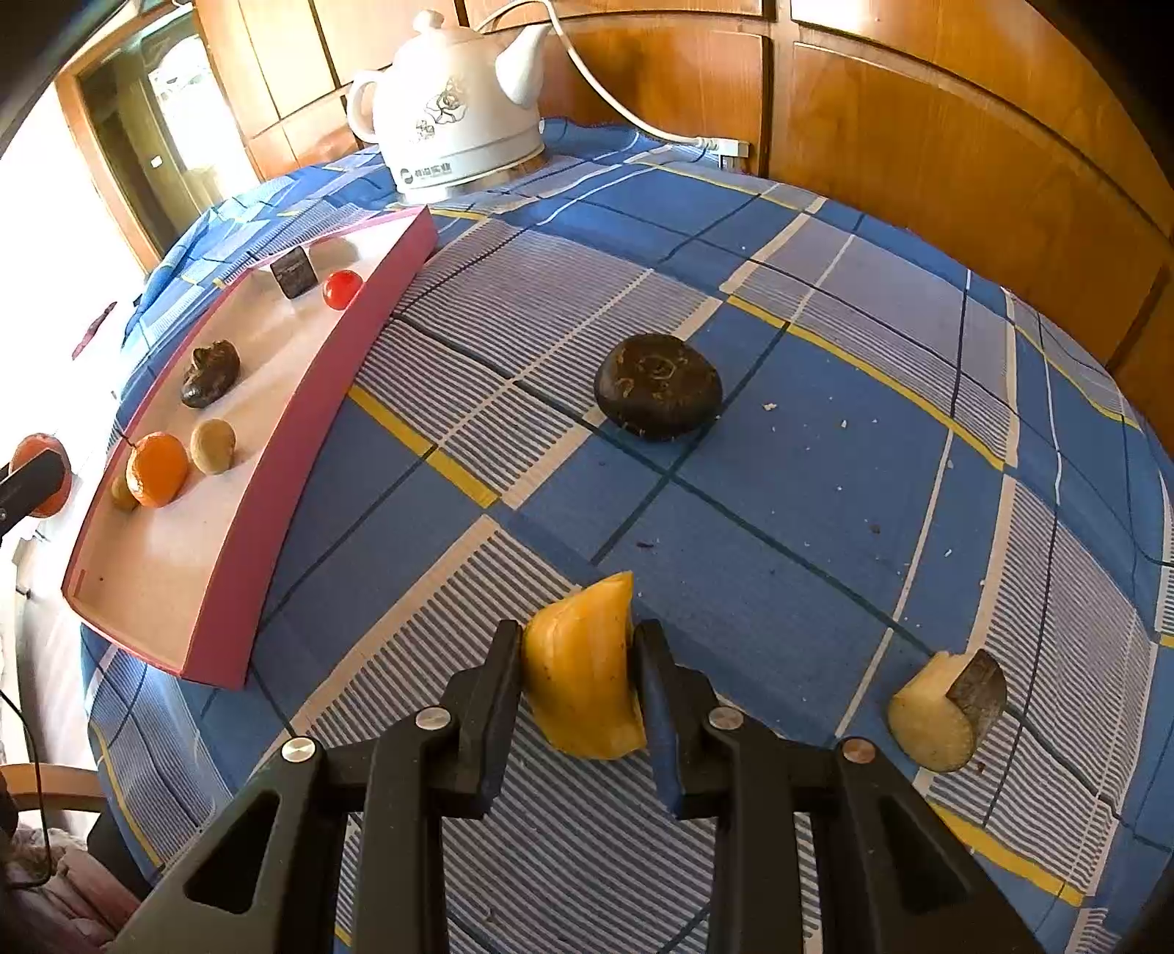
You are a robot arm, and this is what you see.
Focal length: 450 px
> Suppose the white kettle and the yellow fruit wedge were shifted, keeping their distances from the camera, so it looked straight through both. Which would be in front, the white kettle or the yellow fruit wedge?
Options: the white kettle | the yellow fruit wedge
the yellow fruit wedge
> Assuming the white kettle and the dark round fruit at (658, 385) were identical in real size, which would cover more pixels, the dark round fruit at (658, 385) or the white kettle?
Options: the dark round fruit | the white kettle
the dark round fruit
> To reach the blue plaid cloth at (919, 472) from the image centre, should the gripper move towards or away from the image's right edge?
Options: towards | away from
towards
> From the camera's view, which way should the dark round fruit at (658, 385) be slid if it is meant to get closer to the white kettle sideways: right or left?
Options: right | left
left
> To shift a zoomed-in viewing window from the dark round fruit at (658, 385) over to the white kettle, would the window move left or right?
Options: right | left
left
